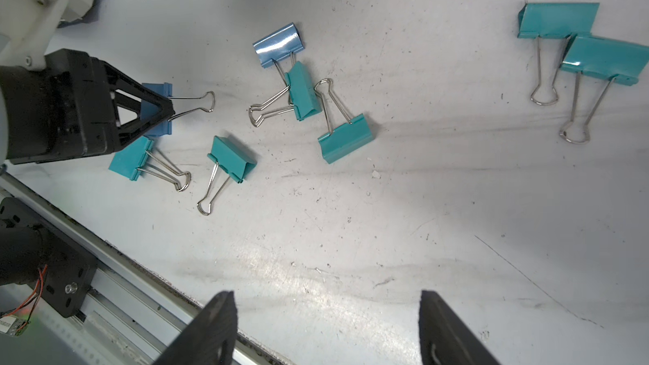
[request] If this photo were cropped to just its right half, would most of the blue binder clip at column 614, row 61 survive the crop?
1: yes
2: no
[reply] 1
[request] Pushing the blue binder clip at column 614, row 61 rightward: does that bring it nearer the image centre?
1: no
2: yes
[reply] 1
